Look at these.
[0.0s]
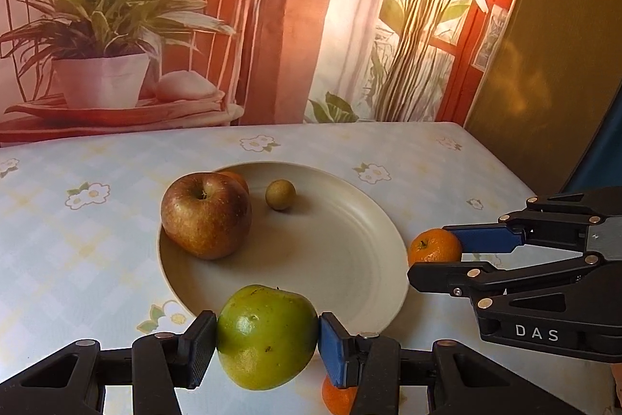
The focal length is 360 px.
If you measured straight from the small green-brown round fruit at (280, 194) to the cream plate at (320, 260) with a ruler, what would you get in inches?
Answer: 2.7 inches.
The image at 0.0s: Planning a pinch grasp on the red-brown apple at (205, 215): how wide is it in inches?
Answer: 2.5 inches.
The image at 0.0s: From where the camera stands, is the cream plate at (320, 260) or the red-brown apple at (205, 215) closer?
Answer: The red-brown apple.
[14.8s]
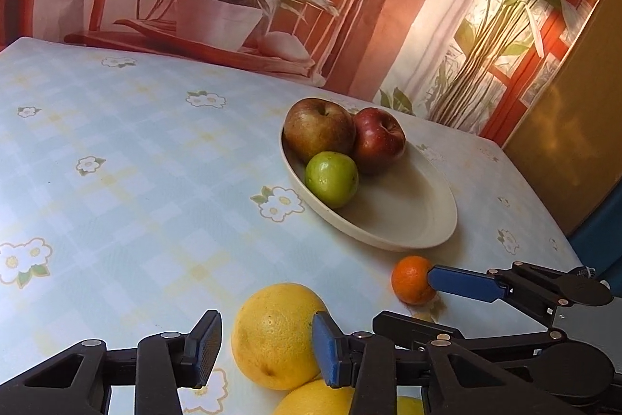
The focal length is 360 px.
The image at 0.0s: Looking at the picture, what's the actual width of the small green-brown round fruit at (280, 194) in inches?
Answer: 1.1 inches.
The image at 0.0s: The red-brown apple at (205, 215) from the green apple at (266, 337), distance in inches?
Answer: 4.9 inches.
